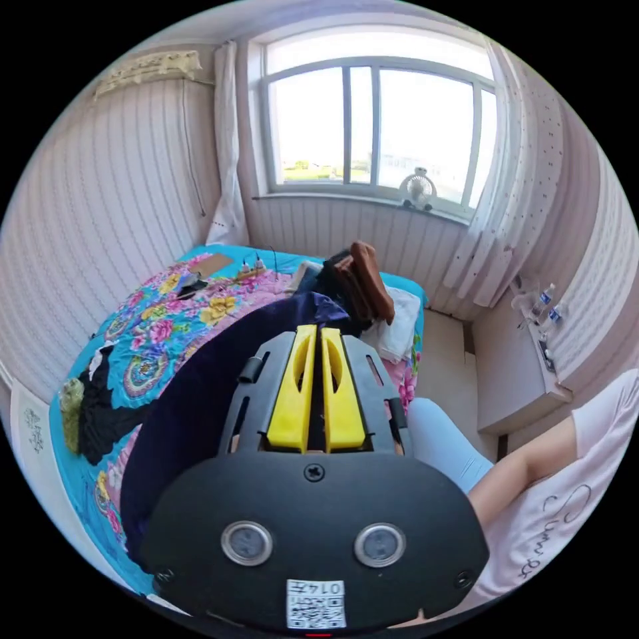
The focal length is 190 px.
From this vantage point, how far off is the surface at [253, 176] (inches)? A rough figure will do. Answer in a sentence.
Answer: The distance between the lens and the surface at [253, 176] is 61 inches.
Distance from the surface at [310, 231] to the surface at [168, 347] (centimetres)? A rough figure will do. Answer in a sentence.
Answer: The surface at [168, 347] and the surface at [310, 231] sit about 164 centimetres from each other.
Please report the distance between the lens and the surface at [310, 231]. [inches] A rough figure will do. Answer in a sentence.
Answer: Relative to the camera, the surface at [310, 231] sits at a depth of 71 inches.
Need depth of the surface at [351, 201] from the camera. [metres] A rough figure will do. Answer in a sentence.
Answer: From where the picture was taken, the surface at [351, 201] is about 1.42 metres away.
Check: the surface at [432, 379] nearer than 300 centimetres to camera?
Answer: Yes
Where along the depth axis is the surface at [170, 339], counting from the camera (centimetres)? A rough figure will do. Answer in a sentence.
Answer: The estimated depth of the surface at [170, 339] from the camera is 84 centimetres.
